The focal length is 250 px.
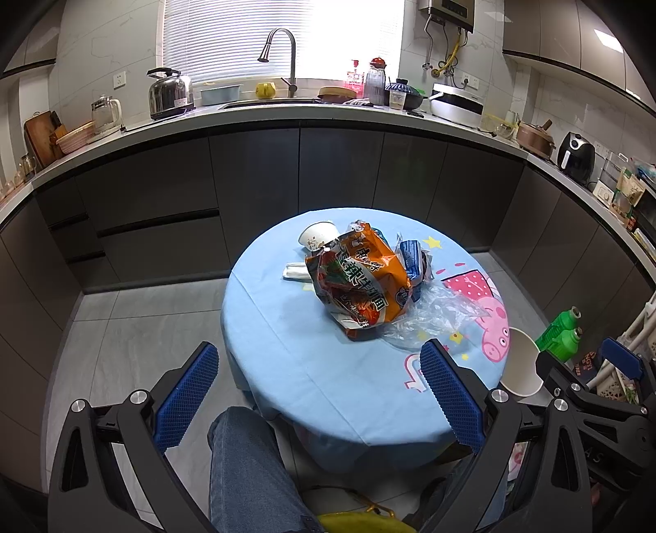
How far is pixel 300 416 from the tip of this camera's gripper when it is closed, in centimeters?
20.9

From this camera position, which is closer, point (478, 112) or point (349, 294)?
point (349, 294)

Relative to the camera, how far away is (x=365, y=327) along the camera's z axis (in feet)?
1.184

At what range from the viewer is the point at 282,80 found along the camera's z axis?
0.988 metres

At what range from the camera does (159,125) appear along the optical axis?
64.0 centimetres

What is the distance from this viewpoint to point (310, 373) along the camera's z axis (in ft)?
1.075

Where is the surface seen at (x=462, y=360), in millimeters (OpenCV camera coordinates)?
(228, 137, 347)

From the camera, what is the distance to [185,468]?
1.866 ft

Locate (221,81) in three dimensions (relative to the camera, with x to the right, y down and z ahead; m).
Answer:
(-0.552, -1.066, 0.989)

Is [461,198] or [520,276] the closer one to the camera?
[461,198]

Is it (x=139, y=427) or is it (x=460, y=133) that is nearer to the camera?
(x=139, y=427)

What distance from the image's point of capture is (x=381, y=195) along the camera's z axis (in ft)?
3.539

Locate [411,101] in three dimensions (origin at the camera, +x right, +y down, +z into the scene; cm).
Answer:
(47.5, -92.3, 103.5)

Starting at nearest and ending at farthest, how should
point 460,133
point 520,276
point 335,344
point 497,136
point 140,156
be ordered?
point 335,344, point 140,156, point 460,133, point 497,136, point 520,276

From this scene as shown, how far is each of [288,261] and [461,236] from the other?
1.312 metres

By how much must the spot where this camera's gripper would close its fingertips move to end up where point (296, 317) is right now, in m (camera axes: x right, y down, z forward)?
(-0.040, 0.031, 0.267)

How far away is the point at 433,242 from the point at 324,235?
28.9 centimetres

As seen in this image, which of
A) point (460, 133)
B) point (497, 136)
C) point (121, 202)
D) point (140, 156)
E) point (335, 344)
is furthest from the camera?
point (497, 136)

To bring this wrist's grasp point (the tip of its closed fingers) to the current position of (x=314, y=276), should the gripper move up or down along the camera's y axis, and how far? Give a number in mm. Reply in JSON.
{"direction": "up", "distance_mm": 34}

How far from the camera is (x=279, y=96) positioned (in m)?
1.091

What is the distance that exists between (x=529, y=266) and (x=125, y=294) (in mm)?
2395

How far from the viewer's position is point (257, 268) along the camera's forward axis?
474 millimetres

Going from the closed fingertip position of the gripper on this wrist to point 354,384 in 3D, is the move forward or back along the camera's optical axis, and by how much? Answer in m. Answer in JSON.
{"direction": "forward", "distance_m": 0.188}

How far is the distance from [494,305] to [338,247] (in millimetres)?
364

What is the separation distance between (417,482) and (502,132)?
86.86 inches

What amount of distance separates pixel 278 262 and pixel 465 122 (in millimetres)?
1283

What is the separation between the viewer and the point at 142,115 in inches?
34.11
